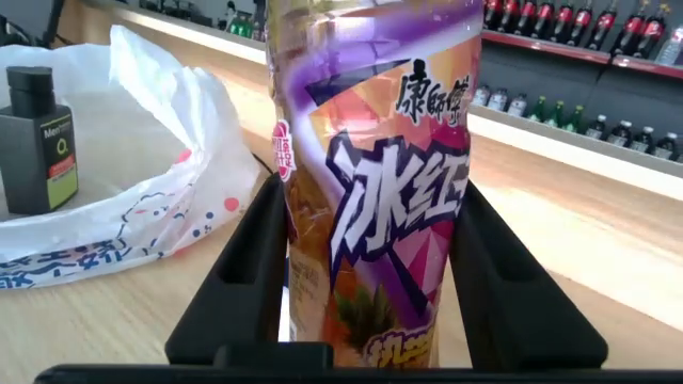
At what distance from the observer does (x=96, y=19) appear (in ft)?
2.50

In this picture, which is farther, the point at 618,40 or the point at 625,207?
the point at 618,40

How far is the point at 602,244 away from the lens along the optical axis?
346 millimetres

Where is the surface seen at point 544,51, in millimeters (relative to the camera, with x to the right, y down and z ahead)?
(947, -655, 1590)

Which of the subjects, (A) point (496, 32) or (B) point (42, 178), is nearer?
(B) point (42, 178)

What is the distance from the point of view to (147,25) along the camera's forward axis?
668 millimetres

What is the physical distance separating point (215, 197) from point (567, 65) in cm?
176.8

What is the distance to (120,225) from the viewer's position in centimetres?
27.9

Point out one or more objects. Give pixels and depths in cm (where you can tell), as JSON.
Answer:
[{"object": "bag", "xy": [117, 182]}, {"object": "dark bottle", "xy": [38, 139], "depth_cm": 30.4}]

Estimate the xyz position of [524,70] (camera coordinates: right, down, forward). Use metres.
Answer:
(0.890, -0.591, 1.663)

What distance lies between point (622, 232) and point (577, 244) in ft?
0.13

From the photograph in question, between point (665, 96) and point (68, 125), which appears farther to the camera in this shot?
point (665, 96)

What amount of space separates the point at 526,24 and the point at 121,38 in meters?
1.78

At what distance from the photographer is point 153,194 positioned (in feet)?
0.92

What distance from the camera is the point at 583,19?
1.47 metres

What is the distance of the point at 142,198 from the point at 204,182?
66 millimetres

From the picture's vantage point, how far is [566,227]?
14.19 inches

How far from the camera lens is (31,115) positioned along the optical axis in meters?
0.30
